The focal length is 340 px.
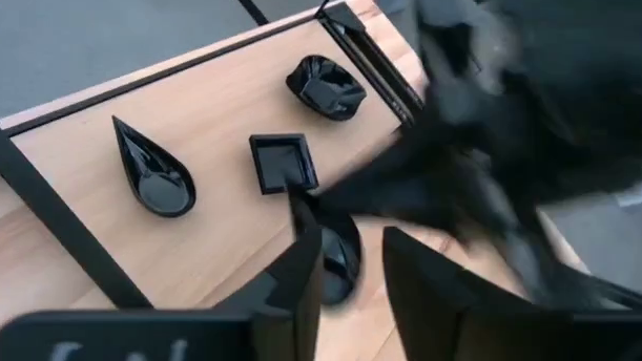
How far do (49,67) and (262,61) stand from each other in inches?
43.53

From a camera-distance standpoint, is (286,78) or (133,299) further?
(286,78)

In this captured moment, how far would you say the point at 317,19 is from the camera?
50.3 cm

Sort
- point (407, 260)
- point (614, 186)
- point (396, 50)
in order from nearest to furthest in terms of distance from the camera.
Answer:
point (407, 260) → point (614, 186) → point (396, 50)

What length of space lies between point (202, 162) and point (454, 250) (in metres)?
0.392

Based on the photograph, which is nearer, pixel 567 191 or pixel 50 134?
pixel 567 191

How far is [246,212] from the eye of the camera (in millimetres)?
335

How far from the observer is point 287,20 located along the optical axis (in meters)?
0.485

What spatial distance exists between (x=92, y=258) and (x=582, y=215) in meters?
3.094

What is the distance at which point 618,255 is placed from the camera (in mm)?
2485

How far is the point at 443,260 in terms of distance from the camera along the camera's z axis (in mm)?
79

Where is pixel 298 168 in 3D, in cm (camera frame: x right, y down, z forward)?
(-2.3, -1.3, 36.5)

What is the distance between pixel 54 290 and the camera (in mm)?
279

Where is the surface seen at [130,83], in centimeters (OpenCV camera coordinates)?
(-19.1, -9.8, 34.3)

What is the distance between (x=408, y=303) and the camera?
0.081 m

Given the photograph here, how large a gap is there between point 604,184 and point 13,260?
0.393 meters

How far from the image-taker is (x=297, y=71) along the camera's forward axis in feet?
1.334

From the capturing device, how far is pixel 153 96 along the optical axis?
0.333 m

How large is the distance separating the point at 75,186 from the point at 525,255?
316 mm

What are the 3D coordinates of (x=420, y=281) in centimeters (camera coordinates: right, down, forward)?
(2.2, 2.2, 7.4)

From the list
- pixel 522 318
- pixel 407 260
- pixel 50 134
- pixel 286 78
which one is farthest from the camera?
pixel 286 78

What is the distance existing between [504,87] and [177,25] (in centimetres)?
156.8

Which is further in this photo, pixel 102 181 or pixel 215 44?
pixel 215 44
